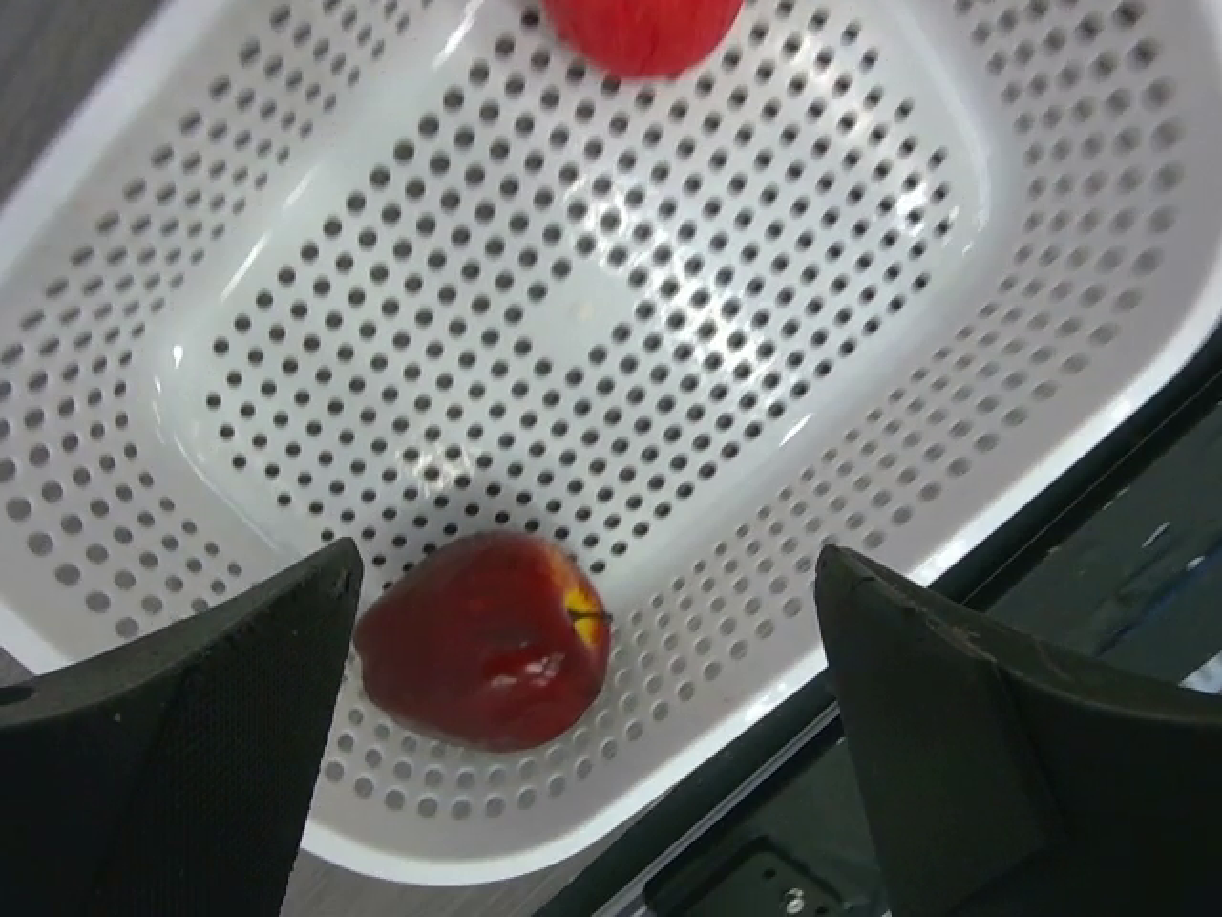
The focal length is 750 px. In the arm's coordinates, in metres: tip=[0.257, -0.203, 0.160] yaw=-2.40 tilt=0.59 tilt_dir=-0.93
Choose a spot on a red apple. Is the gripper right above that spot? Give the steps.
Red apple: pixel (485, 648)
Where the gripper would land: (573, 402)
Offset right in the image ≈ -0.030 m
Offset up in the image ≈ -0.064 m
Image right, in the arm's axes = (cos(yaw), sin(yaw)) = (cos(-2.40), sin(-2.40)) = (-0.737, -0.675)
Image up, in the arm's axes = (-sin(yaw), cos(yaw)) = (0.675, -0.737)
Move = offset right × image right + offset up × image up = -0.030 × (-0.737, -0.675) + (-0.064) × (0.675, -0.737) = (-0.021, 0.067) m
Target = tip + move = (0.257, -0.203) + (-0.021, 0.067) = (0.236, -0.136) m
Distance to move = √((-0.021)² + 0.067²) = 0.070 m
Lined up (within 0.02 m)? 0.070 ≥ 0.02, so no
